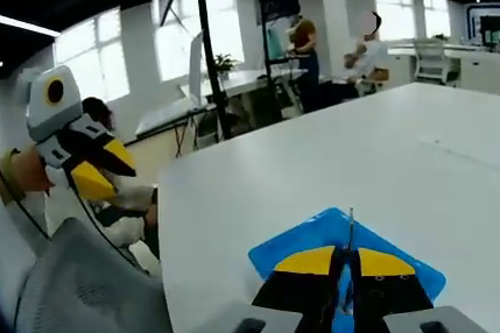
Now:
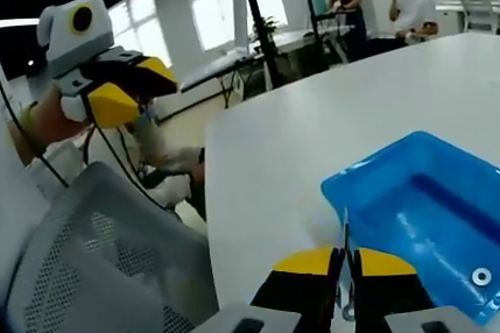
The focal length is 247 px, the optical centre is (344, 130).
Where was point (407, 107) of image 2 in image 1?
[337, 172]
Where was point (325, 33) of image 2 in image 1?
[278, 76]
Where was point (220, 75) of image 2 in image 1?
[174, 121]
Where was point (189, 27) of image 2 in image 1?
[150, 56]
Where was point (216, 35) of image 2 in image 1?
[174, 67]
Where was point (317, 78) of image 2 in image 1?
[262, 133]
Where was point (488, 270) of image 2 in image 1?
hidden
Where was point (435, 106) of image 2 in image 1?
[363, 172]
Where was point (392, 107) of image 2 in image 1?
[324, 172]
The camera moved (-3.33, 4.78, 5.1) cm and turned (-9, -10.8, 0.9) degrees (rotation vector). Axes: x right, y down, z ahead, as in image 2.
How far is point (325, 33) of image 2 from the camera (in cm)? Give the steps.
In image 1: (278, 76)
Lens distortion: too large to triangulate
Estimated depth ≈ 205.3 cm
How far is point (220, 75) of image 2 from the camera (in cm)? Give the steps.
In image 1: (174, 121)
Lens distortion: too large to triangulate
Estimated depth ≈ 67.0 cm
